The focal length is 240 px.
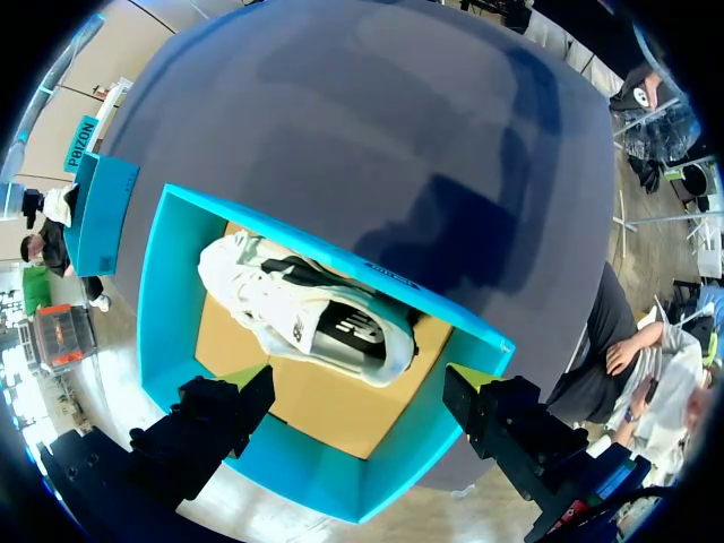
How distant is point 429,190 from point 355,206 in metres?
0.098

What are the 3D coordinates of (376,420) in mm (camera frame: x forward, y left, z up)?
(308, -24, -211)

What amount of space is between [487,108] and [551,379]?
0.446 m

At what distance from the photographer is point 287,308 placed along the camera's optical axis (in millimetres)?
211

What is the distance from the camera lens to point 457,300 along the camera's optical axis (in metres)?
0.288

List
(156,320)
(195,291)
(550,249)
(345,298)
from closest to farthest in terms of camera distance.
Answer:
(345,298)
(156,320)
(550,249)
(195,291)

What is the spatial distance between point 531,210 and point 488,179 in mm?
79

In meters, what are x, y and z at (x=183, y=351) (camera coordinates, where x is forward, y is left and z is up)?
(0.314, 0.302, -0.127)

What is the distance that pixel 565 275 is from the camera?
26.3 centimetres

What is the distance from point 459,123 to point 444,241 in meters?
0.181

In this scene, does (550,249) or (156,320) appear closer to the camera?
(156,320)

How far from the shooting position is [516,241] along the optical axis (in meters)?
0.273

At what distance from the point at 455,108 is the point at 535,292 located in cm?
29.3

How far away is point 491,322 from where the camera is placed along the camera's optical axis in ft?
0.931

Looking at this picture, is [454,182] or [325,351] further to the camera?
[454,182]

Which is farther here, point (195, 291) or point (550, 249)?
point (195, 291)

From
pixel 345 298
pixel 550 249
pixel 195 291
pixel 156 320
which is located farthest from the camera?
pixel 195 291

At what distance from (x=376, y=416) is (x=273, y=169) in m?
0.395

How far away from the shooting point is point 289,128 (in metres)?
0.305

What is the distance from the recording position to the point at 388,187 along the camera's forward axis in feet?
0.958

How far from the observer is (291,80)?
300 mm

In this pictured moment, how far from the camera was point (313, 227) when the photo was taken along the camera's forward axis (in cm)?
30.8

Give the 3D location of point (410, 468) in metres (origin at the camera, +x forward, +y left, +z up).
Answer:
(0.183, -0.051, -0.197)
